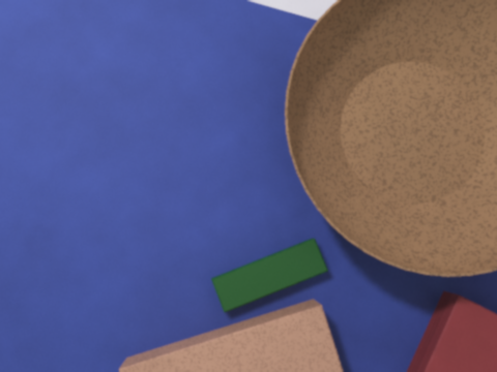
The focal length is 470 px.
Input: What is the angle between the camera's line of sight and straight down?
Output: 7 degrees.
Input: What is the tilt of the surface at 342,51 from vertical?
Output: 50 degrees.
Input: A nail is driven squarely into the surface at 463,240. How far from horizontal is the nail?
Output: 47 degrees.
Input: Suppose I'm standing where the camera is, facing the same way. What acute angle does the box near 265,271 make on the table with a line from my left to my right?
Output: 22 degrees.
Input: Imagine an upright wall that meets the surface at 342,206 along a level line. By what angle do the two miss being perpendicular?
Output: 42 degrees.
